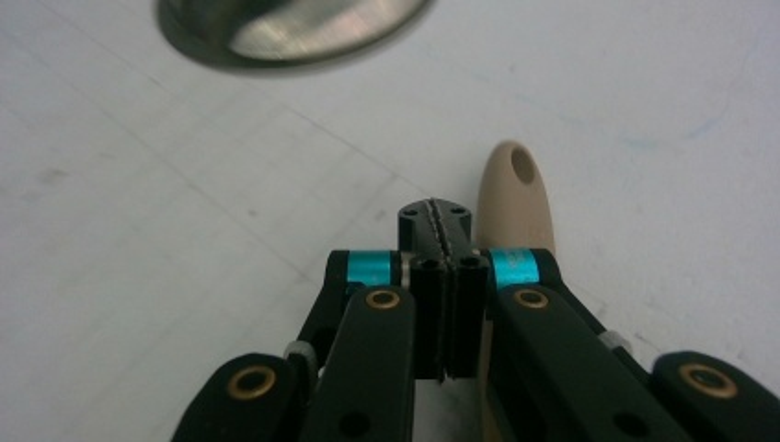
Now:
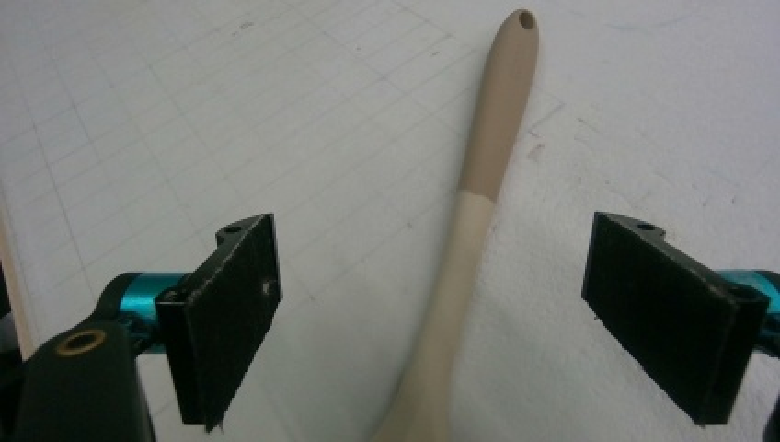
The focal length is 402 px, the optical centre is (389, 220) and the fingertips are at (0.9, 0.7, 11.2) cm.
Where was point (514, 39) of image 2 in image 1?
[515, 201]
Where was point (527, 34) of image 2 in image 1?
[529, 191]
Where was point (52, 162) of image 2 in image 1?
out of view
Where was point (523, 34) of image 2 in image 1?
[524, 192]
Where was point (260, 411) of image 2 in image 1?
out of view
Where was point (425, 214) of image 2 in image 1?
out of view
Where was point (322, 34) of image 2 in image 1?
[188, 186]
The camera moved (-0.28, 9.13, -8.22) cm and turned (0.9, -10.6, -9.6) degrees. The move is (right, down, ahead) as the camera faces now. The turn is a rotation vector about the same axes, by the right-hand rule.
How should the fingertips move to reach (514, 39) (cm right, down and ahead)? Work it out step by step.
Same point in image 1: (515, 201)
Lens distortion: small
With the camera's turn undone = (515, 201) rotated by (-0.9, 10.6, 9.6) degrees = (603, 236)
Parallax in y = 236 - 39 = 197 px
Pixels from centre = 236 - 220 = 16 px
Depth = (focal length * move down - pixels from centre * move ahead) / parallax = (402 * 9.13 - 16 * (-8.22)) / 197 = (3670.26 - (-131.52)) / 197 = 3801.78 / 197 = 19.3 cm
Right of the camera = (x - centre x) * depth / focal length = (514 - 389) * 19.3 / 402 = 6.0 cm
Down from the camera = (y - centre y) * depth / focal length = (39 - 220) * 19.3 / 402 = -8.7 cm
From the fingertips = (right, down, depth) - fingertips = (6.0, -8.7, 19.3) - (0.9, 0.7, 11.2) = (5.1, -9.4, 8.1) cm
Between the fingers? no
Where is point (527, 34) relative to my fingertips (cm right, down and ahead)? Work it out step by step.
Same point in image 1: (529, 191)
Lens distortion: small
With the camera's turn undone = (529, 191) rotated by (-0.9, 10.6, 9.6) degrees = (621, 227)
Parallax in y = 227 - 34 = 193 px
Pixels from centre = 227 - 220 = 7 px
Depth = (focal length * move down - pixels from centre * move ahead) / parallax = (402 * 9.13 - 7 * (-8.22)) / 193 = (3670.26 - (-57.54)) / 193 = 3727.8 / 193 = 19.3 cm
Right of the camera = (x - centre x) * depth / focal length = (527 - 389) * 19.3 / 402 = 6.6 cm
Down from the camera = (y - centre y) * depth / focal length = (34 - 220) * 19.3 / 402 = -8.9 cm
From the fingertips = (right, down, depth) - fingertips = (6.6, -8.9, 19.3) - (0.9, 0.7, 11.2) = (5.7, -9.6, 8.1) cm
Between the fingers? no
